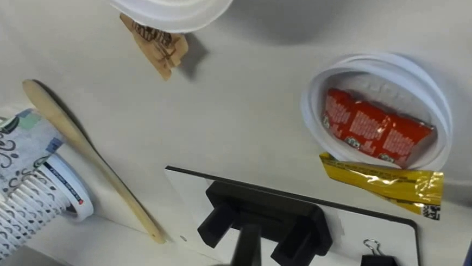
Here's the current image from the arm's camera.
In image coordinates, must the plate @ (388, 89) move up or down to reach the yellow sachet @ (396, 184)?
down

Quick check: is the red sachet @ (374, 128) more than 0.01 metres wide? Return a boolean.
true

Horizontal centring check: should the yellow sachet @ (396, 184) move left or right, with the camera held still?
left

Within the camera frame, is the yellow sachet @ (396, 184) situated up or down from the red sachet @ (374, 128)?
down

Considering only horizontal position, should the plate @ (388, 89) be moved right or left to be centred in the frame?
left

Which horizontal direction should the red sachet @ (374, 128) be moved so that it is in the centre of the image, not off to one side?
left

